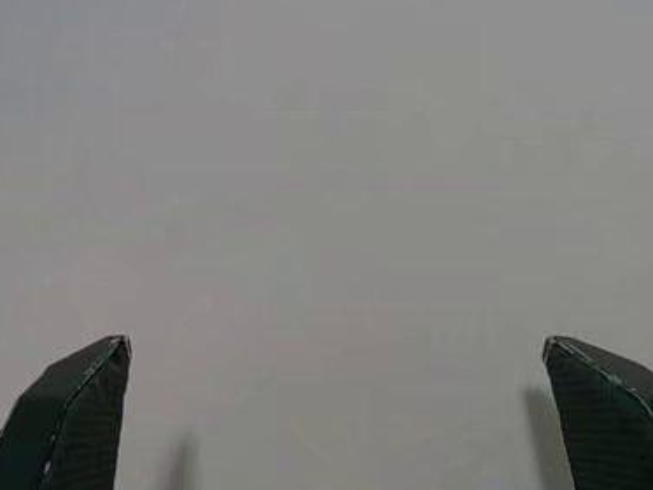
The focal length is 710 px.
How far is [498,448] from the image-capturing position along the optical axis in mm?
115

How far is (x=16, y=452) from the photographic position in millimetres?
72

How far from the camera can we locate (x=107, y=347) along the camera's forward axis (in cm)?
10.1

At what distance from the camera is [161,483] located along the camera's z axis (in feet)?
0.442

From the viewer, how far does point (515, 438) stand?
0.376 feet

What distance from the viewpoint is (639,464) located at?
0.082m

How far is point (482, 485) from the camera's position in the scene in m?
0.113

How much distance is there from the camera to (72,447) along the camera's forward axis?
0.078 m
